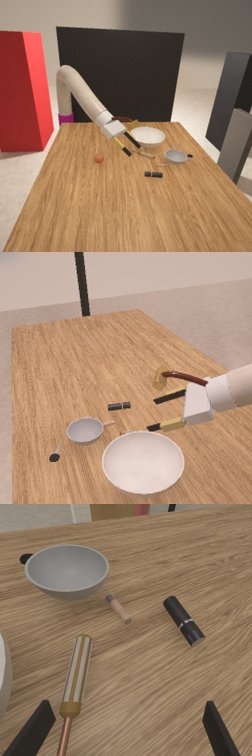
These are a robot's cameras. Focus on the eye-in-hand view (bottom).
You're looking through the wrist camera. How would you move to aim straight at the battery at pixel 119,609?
Left: 1.9cm, then up: 3.2cm
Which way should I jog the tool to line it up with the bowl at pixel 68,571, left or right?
Left
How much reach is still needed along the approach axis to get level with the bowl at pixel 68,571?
15.9cm
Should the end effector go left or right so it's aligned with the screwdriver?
Left
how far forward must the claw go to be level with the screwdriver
2.2cm
